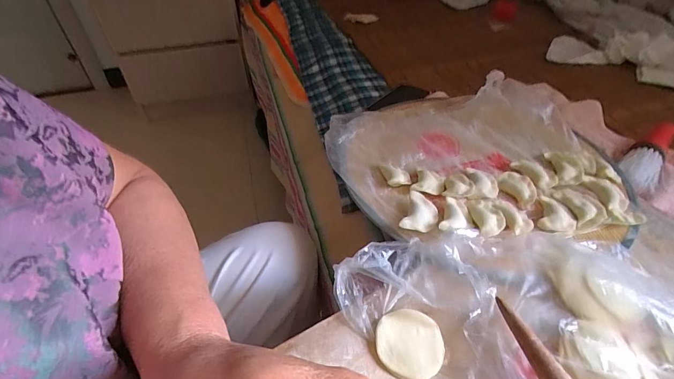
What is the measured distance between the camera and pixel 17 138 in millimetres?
155

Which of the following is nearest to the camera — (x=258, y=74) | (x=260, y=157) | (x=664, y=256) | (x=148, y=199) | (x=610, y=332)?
(x=148, y=199)

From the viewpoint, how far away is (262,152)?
5.677ft

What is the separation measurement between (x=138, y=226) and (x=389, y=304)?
0.699 ft

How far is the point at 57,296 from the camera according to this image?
0.16 m

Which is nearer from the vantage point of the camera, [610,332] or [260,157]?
[610,332]

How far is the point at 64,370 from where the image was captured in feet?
0.51

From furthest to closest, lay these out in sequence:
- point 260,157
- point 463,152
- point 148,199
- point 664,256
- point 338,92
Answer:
point 260,157 > point 338,92 > point 463,152 > point 664,256 > point 148,199

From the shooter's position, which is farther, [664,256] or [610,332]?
[664,256]

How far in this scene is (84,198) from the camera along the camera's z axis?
186mm

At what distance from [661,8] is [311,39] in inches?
38.26

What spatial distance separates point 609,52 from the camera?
0.81m

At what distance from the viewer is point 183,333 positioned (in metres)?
0.16

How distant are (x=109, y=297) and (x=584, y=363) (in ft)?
1.07

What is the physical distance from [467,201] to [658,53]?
729 mm

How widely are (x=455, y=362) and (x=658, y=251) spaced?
0.28 metres

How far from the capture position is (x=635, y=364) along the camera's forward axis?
0.930 ft

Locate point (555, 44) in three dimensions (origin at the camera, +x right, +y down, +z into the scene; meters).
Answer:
(0.536, -0.355, 0.896)

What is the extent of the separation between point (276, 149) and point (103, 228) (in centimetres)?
87.7

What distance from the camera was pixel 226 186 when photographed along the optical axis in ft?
6.02

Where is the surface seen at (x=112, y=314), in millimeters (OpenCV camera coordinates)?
(-114, 63, 186)

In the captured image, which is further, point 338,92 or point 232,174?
point 232,174

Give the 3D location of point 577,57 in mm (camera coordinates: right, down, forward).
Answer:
(558, -306, 849)
